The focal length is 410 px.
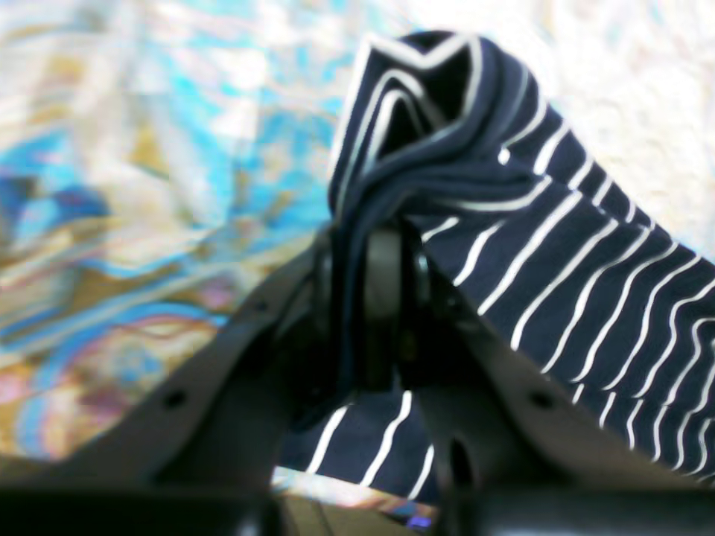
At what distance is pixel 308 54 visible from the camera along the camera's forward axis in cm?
15.0

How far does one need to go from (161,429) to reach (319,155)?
120mm

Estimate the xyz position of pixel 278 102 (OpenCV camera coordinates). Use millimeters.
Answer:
(-29, -61, 149)

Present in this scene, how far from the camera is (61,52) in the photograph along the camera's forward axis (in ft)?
0.412

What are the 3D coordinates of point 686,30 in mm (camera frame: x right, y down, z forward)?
(178, -128, 212)

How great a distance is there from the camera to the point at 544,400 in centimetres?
6.3

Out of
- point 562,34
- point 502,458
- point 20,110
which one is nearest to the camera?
point 502,458

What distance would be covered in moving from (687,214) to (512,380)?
25.0cm

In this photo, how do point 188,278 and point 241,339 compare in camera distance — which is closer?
point 241,339

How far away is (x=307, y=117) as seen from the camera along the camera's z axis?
6.05 inches

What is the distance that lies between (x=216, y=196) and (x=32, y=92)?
0.060 metres

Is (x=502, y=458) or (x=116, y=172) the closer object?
(x=502, y=458)

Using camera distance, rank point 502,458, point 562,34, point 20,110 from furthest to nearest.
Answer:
point 562,34, point 20,110, point 502,458

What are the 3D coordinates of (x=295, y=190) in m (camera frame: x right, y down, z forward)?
(-0.024, -0.030, 0.157)

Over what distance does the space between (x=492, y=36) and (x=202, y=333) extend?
6.77 inches

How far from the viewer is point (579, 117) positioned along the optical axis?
198 millimetres

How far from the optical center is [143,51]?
13.3 cm

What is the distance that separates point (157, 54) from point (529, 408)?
0.488 ft

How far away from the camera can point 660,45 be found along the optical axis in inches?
8.15

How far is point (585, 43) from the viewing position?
19.1 cm

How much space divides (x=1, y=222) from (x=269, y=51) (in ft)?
0.339

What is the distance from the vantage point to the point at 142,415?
0.061 meters

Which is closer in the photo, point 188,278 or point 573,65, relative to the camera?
point 188,278
